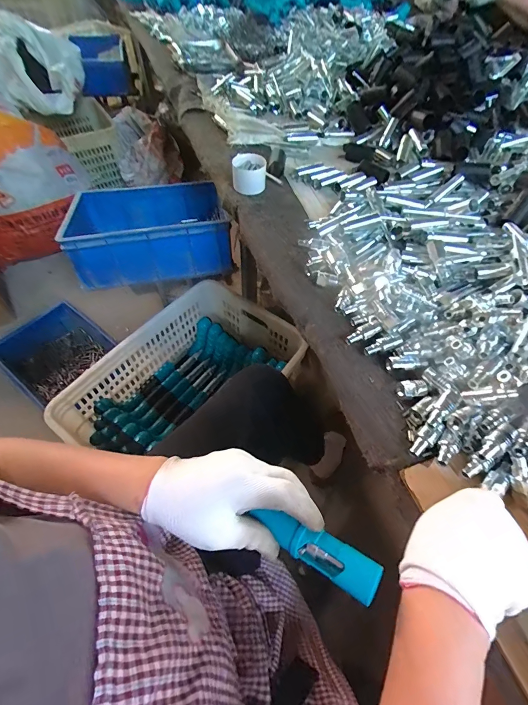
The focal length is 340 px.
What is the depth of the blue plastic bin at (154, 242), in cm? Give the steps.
Edge pixels: (56, 240), (230, 225)
Physical size: about 46.4 cm
Size in pixels = sqrt((230 - 56)^2 + (240 - 225)^2) = 175 px
Depth = focal length * physical size / size in pixels = 340 * 46.4 / 175 = 90.1 cm
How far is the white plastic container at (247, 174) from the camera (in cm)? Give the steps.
Edge pixels: (249, 152), (249, 196)
Physical size: about 8.7 cm
Size in pixels = 196 - 152 = 44 px
Depth = focal length * physical size / size in pixels = 340 * 8.7 / 44 = 67.2 cm
